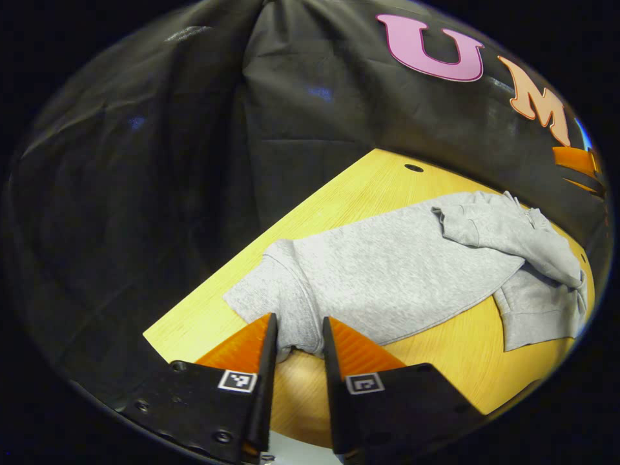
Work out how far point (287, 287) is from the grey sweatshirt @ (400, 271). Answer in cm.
10.6
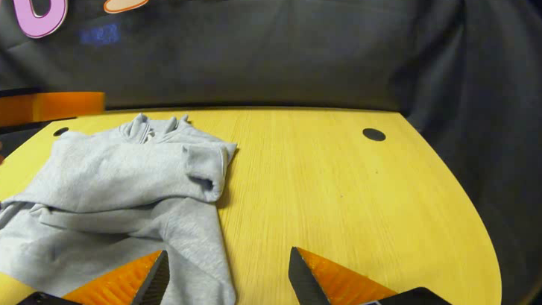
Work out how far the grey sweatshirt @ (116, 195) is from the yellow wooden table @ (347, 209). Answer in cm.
33.6
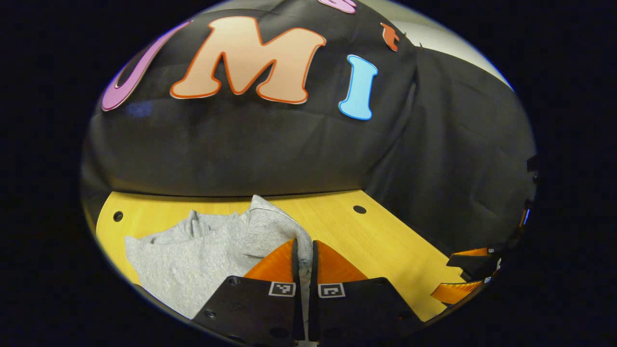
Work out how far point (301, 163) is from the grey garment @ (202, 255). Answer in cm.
35.6
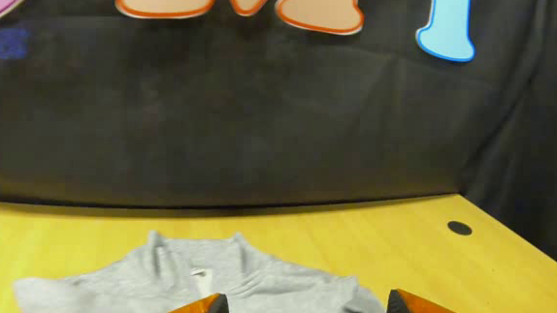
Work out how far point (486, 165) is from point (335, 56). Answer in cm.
50.8
